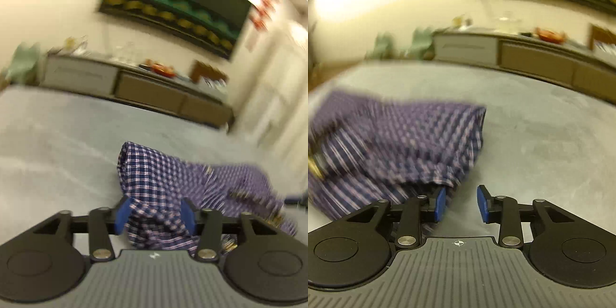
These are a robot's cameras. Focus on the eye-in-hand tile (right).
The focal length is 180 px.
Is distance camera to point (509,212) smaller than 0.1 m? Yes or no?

Yes.

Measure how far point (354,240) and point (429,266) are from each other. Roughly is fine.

0.03 m.

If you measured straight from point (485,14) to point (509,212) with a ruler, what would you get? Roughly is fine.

1.78 m.

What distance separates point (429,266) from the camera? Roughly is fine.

0.05 m.

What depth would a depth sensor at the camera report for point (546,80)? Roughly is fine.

1.12 m.

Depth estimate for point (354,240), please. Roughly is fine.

0.05 m.

